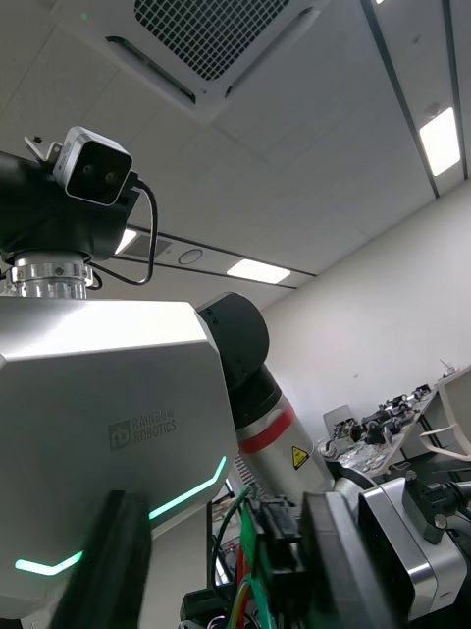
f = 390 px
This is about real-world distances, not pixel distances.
> What is the Euclidean distance between the point at (x=382, y=275) and the point at (x=229, y=13)? Roughly is fine.
13 ft.
> How far is the point at (x=274, y=257) from where the picture was taken? Roughly is fine.
15 ft.
> What's the camera depth reading for the point at (x=275, y=172)? Roughly is fine.
10 ft.
> Where along the depth axis is the point at (x=229, y=13), counting from the camera? Roughly is fine.
5 ft.
> the point at (x=243, y=83) vs the point at (x=114, y=362), which is further away
The point at (x=243, y=83).
> Measure how far the point at (x=114, y=362) and the point at (x=275, y=172) are from each other. Roughly is fine.
10 ft.
